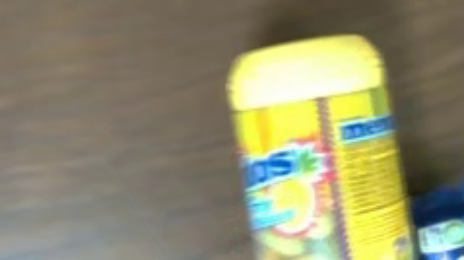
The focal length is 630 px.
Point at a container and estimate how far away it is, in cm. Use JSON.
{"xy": [309, 96], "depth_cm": 20.7}
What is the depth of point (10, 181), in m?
0.263
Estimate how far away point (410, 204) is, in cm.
24.8
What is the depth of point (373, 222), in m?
0.208
